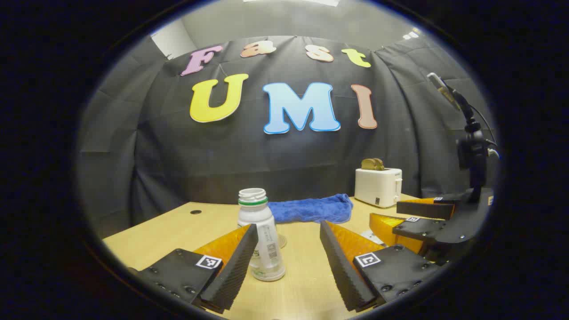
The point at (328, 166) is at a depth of 26 inches.
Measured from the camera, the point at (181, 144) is 24 inches away.
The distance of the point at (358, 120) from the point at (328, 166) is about 14 inches.
